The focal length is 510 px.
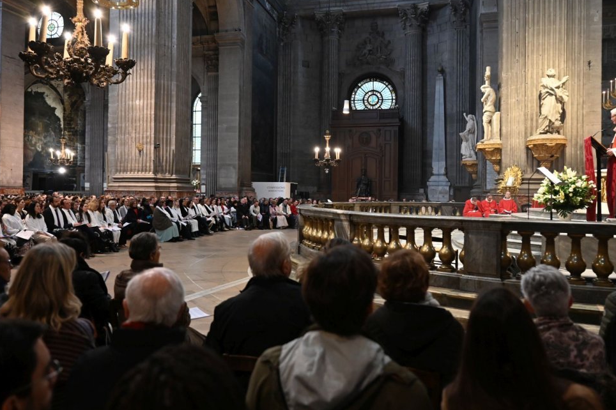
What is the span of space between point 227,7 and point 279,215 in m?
9.43

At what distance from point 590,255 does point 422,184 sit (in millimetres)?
20709

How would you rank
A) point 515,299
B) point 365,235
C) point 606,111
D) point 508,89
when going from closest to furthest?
point 515,299, point 365,235, point 508,89, point 606,111

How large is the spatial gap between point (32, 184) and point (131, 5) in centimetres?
1862

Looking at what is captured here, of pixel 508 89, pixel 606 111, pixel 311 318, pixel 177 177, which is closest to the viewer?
pixel 311 318

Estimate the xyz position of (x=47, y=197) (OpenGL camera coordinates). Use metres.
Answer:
(-6.72, 0.19, -12.74)

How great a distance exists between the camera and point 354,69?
28258 millimetres

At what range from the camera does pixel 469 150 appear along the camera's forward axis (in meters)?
18.2

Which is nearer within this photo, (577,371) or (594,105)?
(577,371)

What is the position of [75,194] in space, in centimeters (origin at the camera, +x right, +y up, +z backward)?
(-902, 41, -1920)

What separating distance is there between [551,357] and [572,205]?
587 centimetres

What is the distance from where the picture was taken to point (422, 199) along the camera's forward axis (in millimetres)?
26219

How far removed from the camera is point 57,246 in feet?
8.75

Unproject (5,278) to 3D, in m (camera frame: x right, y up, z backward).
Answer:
(-2.09, -0.51, -3.41)

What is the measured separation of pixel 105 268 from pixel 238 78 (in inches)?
568

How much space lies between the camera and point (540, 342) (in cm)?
157

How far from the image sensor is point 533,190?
12.8 m

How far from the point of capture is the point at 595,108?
12762mm

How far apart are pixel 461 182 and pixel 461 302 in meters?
20.7

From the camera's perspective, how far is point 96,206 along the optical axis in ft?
41.0

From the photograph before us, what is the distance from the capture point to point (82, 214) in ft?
39.6

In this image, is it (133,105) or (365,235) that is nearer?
(365,235)
